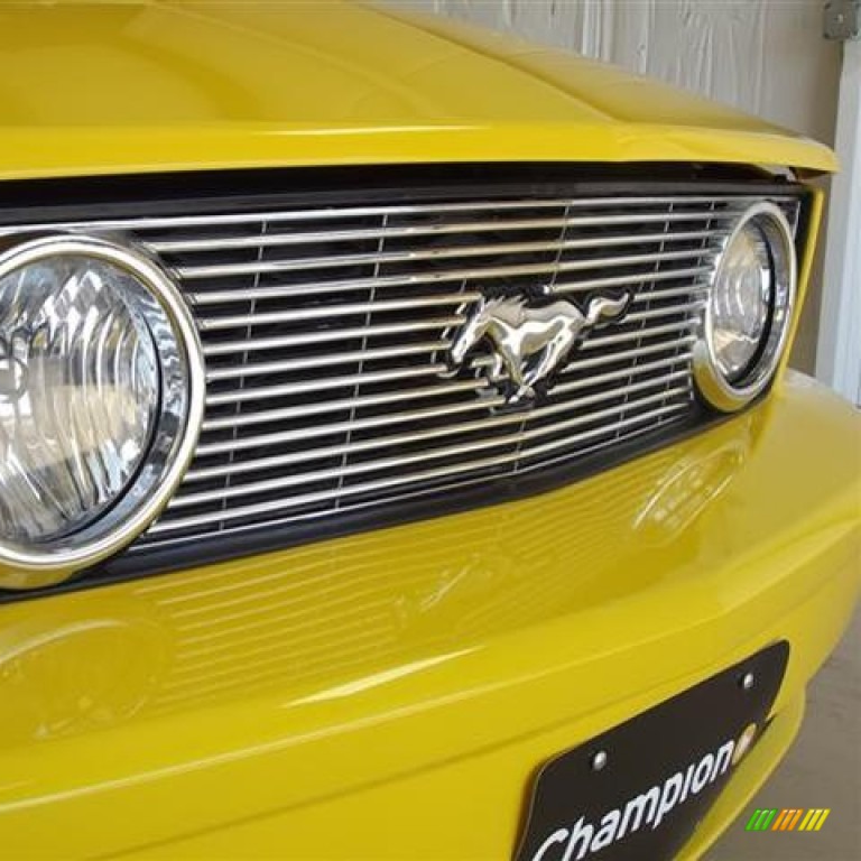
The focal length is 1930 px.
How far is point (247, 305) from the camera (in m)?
1.096
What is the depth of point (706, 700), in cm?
119.1
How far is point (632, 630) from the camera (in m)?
1.093
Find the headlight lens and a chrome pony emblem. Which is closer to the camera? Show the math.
Headlight lens: at (38, 404), depth ≈ 104.2 cm
Chrome pony emblem: at (527, 338), depth ≈ 120.4 cm
Compare the depths: 104.2 < 120.4
Answer: headlight lens
